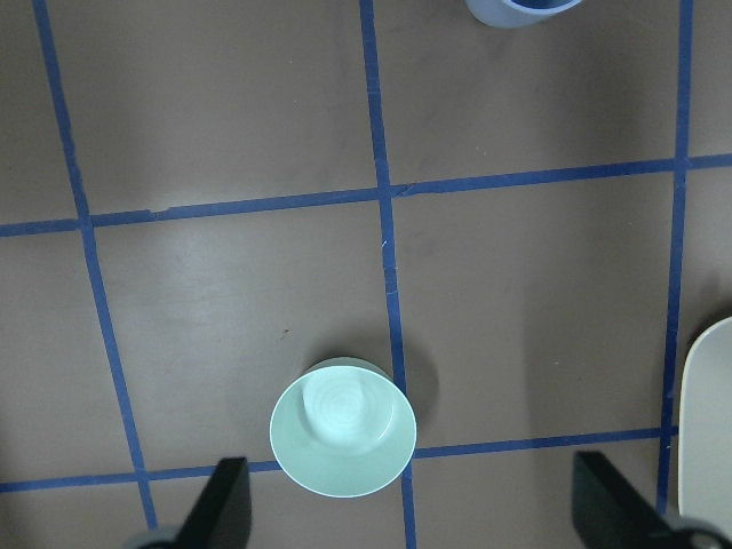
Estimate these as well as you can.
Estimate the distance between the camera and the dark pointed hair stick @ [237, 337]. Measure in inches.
The camera can't see the dark pointed hair stick from here.
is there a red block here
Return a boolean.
false
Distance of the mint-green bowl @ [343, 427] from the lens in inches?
roughly 18.8 inches
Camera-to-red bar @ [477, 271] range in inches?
I don't see a red bar.
